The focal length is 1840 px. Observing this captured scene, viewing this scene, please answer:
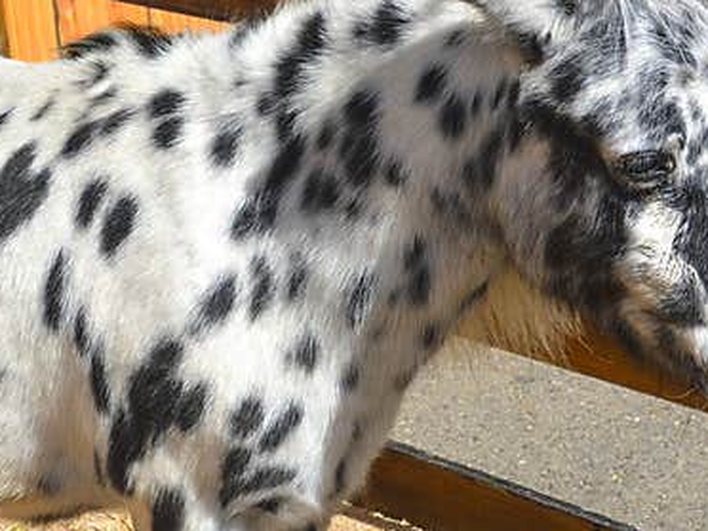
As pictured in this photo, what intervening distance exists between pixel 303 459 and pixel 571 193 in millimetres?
637

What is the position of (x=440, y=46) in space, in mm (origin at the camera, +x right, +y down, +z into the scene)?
(134, -338, 2878)

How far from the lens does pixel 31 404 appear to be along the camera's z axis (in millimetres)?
3169

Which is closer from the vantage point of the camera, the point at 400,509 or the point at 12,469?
the point at 12,469

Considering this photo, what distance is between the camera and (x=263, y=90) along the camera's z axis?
303 cm

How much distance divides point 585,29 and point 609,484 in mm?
2469

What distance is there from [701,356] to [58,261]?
1087 mm

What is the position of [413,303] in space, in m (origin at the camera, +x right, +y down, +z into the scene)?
(0.10, 0.06, 3.02)

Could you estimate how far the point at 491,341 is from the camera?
126 inches

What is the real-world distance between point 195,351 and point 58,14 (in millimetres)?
3599

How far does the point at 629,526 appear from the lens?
4475 mm

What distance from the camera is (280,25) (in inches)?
122

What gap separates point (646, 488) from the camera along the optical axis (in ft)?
16.1

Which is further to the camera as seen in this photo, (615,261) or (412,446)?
(412,446)

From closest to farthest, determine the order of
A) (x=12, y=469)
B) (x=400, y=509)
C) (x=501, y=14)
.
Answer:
1. (x=501, y=14)
2. (x=12, y=469)
3. (x=400, y=509)

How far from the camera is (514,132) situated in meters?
2.80

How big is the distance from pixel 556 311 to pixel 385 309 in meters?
0.28

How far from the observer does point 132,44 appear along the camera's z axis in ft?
10.8

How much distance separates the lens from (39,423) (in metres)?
3.18

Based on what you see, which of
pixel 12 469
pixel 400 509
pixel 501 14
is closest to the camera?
pixel 501 14

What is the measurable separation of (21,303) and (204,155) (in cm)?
42

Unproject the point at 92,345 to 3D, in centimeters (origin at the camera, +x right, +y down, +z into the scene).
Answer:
(-44, 13, 306)

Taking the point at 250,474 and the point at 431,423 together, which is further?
the point at 431,423
